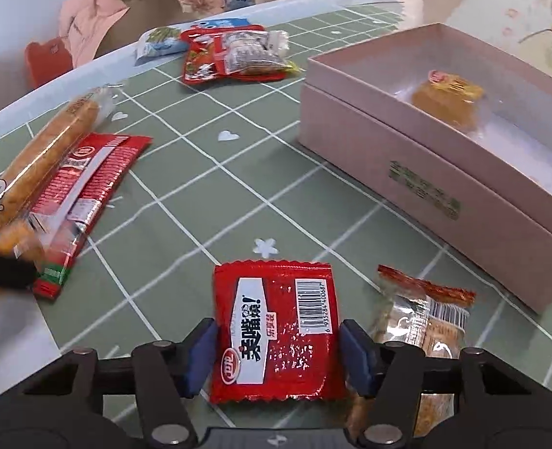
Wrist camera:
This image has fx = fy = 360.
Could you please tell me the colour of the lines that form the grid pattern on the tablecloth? White
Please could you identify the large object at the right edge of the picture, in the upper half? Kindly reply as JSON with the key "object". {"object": "open box"}
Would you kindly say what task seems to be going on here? Picking up packaged snacks
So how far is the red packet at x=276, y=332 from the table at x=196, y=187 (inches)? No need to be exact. 5
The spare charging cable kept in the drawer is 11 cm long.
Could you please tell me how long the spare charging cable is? The spare charging cable is 11 cm long.
